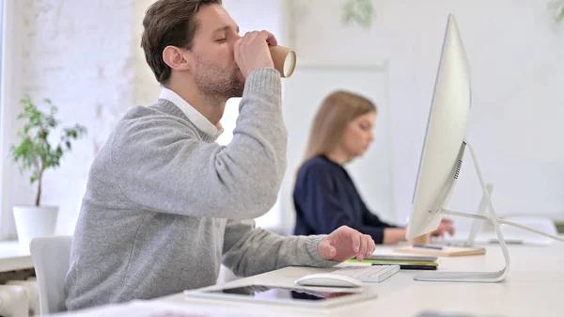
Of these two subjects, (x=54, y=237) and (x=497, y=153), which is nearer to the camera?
(x=54, y=237)

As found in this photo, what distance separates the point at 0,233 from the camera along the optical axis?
100 inches

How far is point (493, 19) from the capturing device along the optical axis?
14.1ft

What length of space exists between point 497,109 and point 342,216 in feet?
6.49

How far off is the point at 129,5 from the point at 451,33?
1.73m

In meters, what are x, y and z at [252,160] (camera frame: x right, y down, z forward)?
(-0.05, 0.00, 1.20)

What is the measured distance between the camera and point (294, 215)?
4.12 meters

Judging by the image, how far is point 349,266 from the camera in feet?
5.12

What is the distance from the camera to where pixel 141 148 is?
1248mm

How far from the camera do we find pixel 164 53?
1.53m

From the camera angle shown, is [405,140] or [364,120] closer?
[364,120]

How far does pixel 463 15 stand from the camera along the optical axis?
14.2 ft

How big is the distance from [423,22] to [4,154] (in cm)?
288

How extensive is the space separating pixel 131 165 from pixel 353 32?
3439 mm

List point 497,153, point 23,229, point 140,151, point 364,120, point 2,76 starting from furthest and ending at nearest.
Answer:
1. point 497,153
2. point 364,120
3. point 2,76
4. point 23,229
5. point 140,151

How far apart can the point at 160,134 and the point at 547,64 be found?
355 centimetres

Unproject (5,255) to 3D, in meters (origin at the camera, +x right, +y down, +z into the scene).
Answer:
(-0.81, 0.28, 1.91)

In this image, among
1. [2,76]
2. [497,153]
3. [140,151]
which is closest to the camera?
[140,151]

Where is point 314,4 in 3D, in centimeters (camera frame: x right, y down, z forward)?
(23, -107, 455)

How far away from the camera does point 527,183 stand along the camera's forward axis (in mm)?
4176

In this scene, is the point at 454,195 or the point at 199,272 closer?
the point at 199,272

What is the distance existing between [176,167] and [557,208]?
3520mm

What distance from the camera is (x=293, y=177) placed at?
416cm
